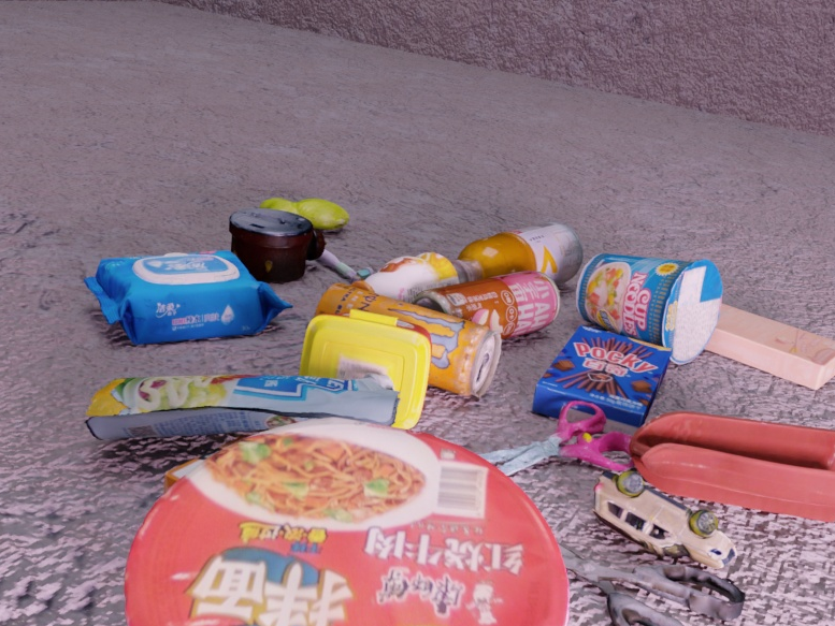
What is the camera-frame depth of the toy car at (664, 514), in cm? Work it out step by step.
Edges: (595, 485), (734, 558)
True span parallel to the image plane ~ 9.6 cm
Span in the image = sqrt((734 - 595)**2 + (558 - 485)**2) = 157 px
Focal length ~ 990 px
Distance = focal length * true span / span in the image = 990 * 9.6 / 157 = 60.5 cm
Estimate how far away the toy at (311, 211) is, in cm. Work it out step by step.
Edges: (269, 198), (344, 226)
True span parallel to the image plane ~ 9.3 cm
Span in the image = sqrt((344 - 269)**2 + (226 - 198)**2) = 80 px
Distance = focal length * true span / span in the image = 990 * 9.3 / 80 = 115.1 cm
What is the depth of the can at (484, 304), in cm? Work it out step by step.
Edges: (415, 304), (548, 278)
True span parallel to the image plane ~ 12.1 cm
Span in the image = sqrt((548 - 415)**2 + (304 - 278)**2) = 136 px
Distance = focal length * true span / span in the image = 990 * 12.1 / 136 = 88.1 cm
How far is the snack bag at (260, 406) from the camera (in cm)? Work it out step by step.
Edges: (87, 410), (397, 394)
True span parallel to the image plane ~ 20.0 cm
Span in the image = sqrt((397 - 87)**2 + (410 - 394)**2) = 310 px
Distance = focal length * true span / span in the image = 990 * 20.0 / 310 = 63.9 cm
